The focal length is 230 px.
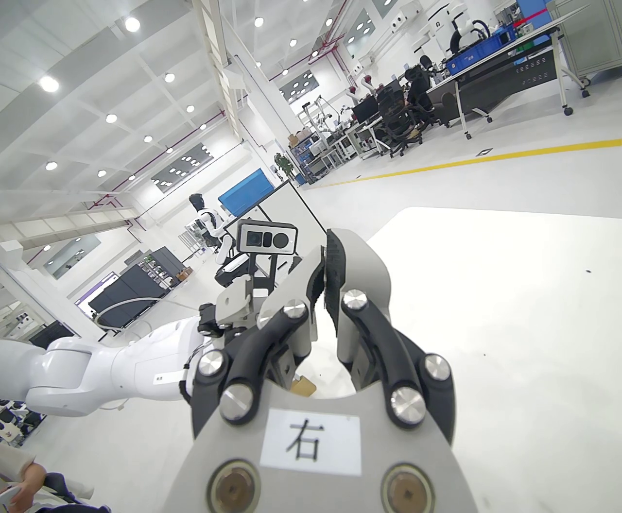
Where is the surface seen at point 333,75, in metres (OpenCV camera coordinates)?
(0.683, -4.486, 6.095)

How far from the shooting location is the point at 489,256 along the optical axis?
0.32 metres

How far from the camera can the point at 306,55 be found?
5911 millimetres

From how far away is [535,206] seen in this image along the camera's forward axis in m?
1.28

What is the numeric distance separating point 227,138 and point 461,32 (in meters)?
5.30

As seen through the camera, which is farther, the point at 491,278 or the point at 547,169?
the point at 547,169

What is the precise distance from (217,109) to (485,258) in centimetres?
701.0

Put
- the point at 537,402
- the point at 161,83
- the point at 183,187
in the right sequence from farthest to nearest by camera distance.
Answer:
1. the point at 183,187
2. the point at 161,83
3. the point at 537,402

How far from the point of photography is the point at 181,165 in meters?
5.84

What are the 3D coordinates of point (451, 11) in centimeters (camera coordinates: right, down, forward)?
(206.9, -332.2, 302.1)

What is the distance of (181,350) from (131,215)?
673.6 cm

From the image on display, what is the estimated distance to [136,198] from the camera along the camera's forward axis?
18.366ft

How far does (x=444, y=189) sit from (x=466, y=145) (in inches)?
39.73

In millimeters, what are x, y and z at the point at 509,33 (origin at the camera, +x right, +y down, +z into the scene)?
(1946, -2005, 1969)

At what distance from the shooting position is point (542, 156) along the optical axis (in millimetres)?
1582

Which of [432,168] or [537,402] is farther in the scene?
[432,168]

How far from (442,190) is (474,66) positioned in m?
1.40

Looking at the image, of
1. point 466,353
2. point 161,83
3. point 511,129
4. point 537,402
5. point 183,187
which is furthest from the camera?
point 183,187

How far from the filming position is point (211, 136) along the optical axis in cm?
598.2

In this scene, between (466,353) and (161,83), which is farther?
(161,83)

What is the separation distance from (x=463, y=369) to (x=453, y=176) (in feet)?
8.21

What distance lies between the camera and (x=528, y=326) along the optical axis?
224mm

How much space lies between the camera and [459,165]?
2341 mm
